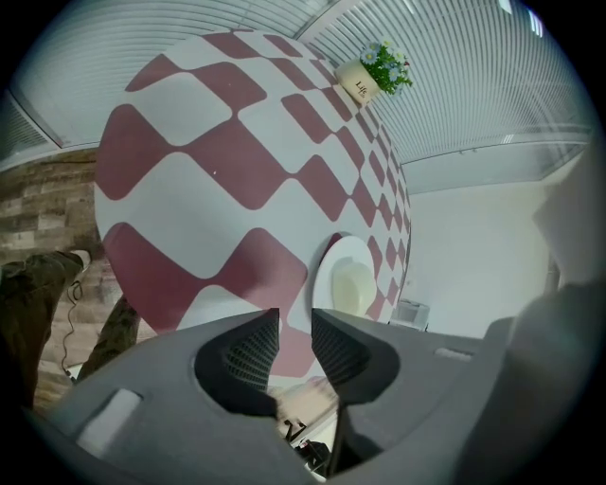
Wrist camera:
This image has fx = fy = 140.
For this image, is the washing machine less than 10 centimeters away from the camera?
Not in the image
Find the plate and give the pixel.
column 326, row 270
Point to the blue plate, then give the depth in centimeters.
No blue plate in this image
